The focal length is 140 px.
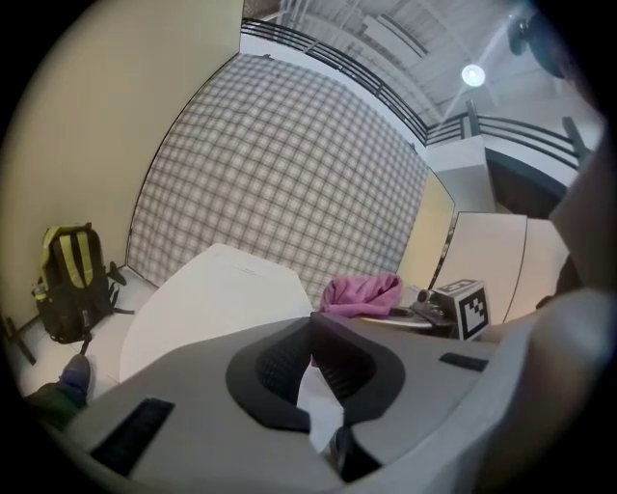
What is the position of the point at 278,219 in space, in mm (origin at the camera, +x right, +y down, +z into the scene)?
(-173, -143, 764)

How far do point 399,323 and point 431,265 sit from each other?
1.72 m

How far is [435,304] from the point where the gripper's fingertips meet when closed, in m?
0.18

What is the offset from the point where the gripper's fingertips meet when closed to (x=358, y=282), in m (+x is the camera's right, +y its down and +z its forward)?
(0.051, -0.009, 0.063)

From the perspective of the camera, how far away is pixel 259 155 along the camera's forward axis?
0.69 metres

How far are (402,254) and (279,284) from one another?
3.577 ft

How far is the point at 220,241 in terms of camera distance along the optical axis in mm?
703

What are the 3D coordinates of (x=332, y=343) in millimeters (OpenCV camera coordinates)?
(14, 61, 81)

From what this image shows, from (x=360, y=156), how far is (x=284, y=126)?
51.2 centimetres

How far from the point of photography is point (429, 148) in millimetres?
1970

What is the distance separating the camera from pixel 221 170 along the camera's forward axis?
65.7 centimetres

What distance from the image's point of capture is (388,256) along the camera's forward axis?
1.07 metres

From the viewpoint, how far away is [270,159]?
707mm

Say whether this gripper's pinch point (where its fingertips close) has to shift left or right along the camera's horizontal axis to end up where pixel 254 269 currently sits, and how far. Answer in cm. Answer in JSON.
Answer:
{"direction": "left", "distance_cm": 22.2}

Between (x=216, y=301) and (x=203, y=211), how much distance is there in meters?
0.62

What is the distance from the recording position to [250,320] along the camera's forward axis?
0.890 feet

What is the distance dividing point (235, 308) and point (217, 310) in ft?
0.14

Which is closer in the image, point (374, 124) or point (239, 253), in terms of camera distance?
point (239, 253)

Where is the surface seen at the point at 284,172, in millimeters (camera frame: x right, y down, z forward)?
(-138, -401, 734)

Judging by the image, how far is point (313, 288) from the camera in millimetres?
902

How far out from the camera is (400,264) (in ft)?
3.72

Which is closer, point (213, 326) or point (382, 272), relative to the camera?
point (213, 326)

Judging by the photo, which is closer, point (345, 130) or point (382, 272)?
point (345, 130)

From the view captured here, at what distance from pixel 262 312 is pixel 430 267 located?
1.75 metres

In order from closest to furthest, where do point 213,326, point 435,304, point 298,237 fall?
point 435,304
point 213,326
point 298,237

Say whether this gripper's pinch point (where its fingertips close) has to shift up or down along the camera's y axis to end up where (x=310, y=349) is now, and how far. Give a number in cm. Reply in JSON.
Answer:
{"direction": "down", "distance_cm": 2.7}

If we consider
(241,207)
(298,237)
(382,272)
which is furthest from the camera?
(382,272)
